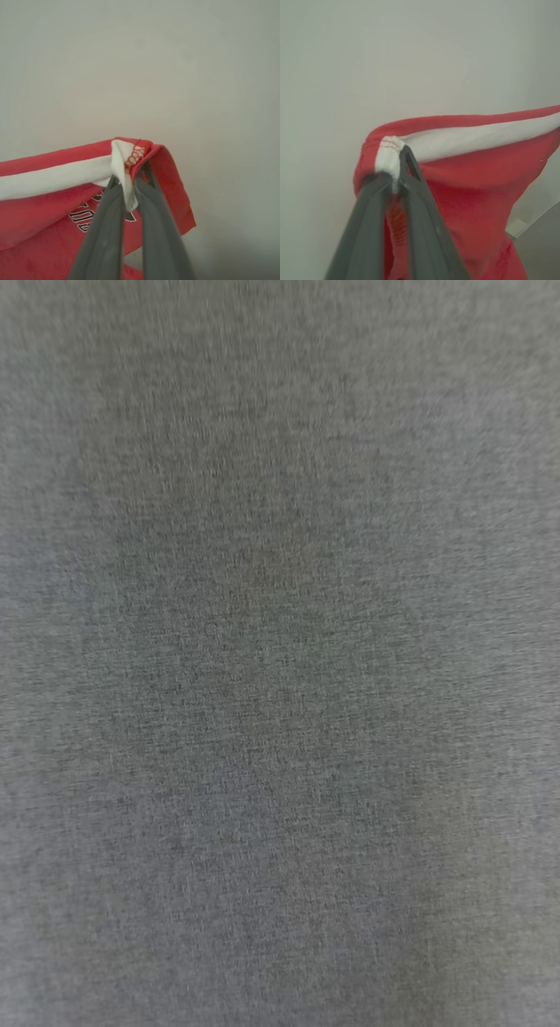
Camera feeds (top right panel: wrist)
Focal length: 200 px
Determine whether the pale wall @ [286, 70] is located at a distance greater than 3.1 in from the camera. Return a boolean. true
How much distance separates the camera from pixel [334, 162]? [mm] 249 mm
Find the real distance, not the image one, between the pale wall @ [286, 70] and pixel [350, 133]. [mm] 103 mm
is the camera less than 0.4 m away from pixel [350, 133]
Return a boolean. true
